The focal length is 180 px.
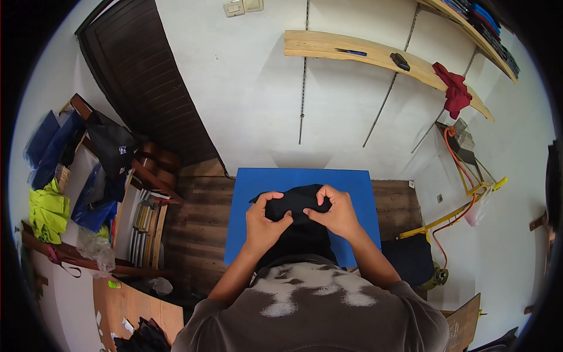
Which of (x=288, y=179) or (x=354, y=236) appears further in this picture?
(x=288, y=179)

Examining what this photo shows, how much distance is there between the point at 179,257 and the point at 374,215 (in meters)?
1.666

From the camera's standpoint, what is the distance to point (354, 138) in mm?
1220

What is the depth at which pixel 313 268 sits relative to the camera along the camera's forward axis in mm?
402

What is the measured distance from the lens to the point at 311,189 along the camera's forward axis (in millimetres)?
459

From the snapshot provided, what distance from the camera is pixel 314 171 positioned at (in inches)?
35.48

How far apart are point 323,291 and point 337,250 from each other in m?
0.467

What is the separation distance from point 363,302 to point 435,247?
175.9 cm

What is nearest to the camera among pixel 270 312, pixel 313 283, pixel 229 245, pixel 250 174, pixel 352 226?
pixel 270 312

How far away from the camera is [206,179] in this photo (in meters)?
1.853

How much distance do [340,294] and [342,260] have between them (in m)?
0.505

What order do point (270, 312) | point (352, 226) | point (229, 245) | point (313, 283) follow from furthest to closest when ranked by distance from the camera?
point (229, 245) > point (352, 226) > point (313, 283) > point (270, 312)

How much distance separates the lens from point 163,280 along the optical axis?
1117mm

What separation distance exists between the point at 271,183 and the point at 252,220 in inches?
19.35

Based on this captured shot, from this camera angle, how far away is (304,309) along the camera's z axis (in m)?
0.230

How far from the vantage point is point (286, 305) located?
242 millimetres

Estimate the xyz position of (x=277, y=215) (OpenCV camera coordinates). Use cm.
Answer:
(-1.9, 6.9, 41.9)

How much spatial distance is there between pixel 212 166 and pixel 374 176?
177.6 cm

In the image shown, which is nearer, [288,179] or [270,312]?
[270,312]

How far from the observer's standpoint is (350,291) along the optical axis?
259 mm

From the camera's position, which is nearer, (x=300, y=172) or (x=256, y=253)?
(x=256, y=253)

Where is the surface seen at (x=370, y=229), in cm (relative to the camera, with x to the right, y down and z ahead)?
(38.9, 19.9, 74.3)

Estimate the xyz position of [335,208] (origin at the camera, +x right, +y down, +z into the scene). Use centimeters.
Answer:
(10.9, 5.0, 38.4)
